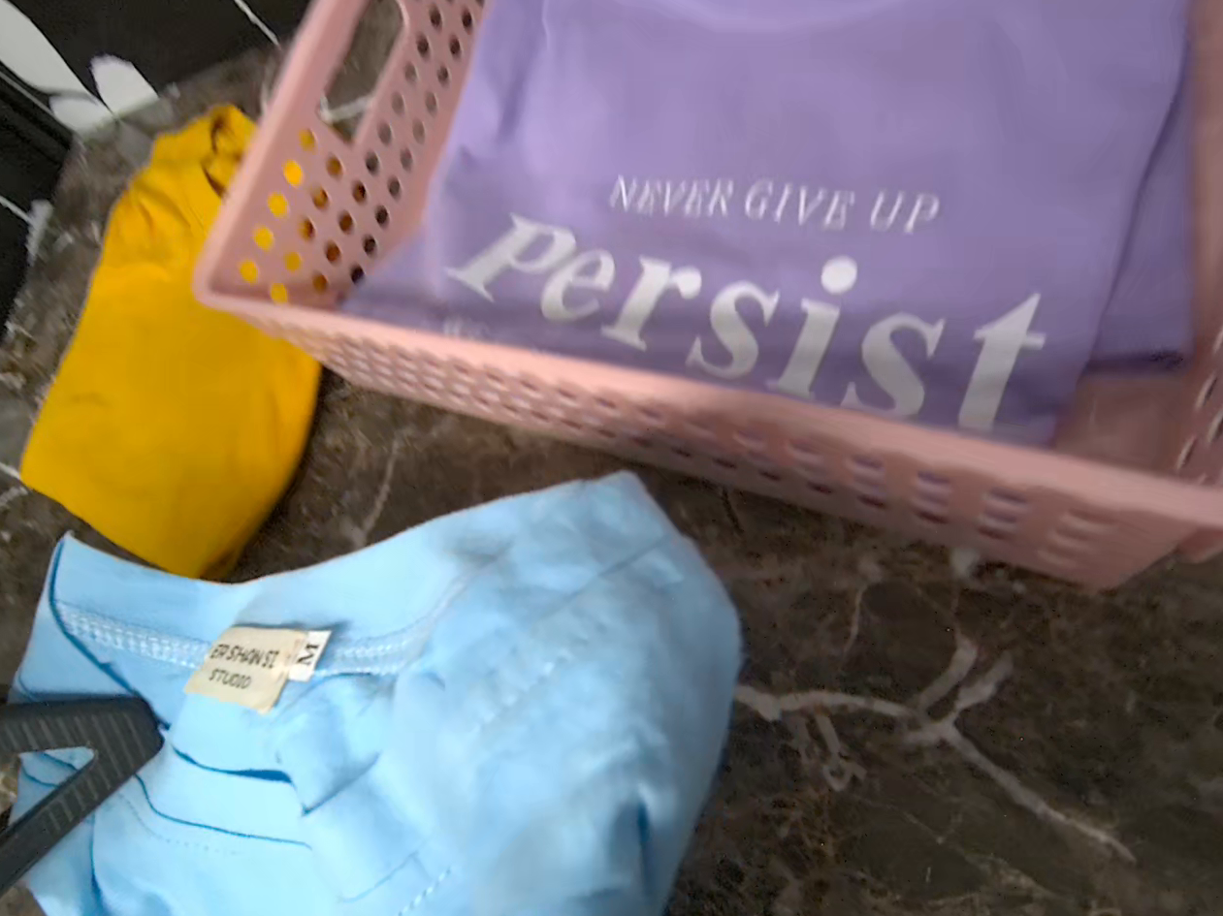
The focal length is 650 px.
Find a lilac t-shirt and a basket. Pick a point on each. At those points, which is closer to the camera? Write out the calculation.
Lilac t-shirt: at (789, 177), depth: about 22.2 cm
Basket: at (1119, 500), depth: about 11.0 cm
Depths: 11.0 < 22.2
Closer to the camera: basket
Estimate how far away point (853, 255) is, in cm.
20.6
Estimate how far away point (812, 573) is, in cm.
20.8
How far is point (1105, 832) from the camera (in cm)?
16.2
